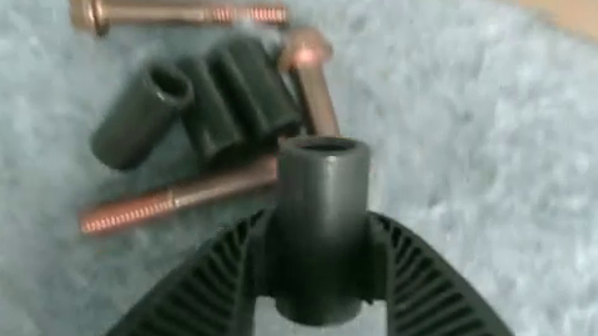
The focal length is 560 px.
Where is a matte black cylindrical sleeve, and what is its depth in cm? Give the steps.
Location: (154, 99)
Edge pixels: (103, 163), (178, 69)
Apparent size = √((178 - 103)² + (163 - 69)²) = 120 px
True size ≈ 3.7 cm
Distance = focal length · true size / apparent size = 560 · 3.7 / 120 = 17.3 cm
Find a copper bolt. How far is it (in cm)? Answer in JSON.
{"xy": [93, 10], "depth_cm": 19.1}
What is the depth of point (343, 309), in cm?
11.7
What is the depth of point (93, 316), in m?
0.167
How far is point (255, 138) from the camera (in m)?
0.177
